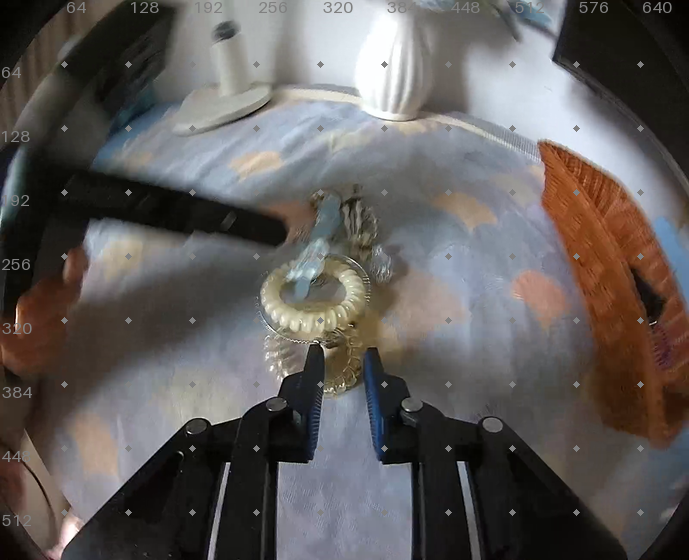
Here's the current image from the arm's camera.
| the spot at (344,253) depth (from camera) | 6.6 inches |
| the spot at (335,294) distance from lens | 5.8 inches |
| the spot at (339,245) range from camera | 6.7 inches |
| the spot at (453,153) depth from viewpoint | 9.8 inches |
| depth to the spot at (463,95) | 11.4 inches |
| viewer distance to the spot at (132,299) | 5.6 inches |
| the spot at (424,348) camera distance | 5.4 inches |
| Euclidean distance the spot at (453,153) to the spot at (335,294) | 8.7 inches |
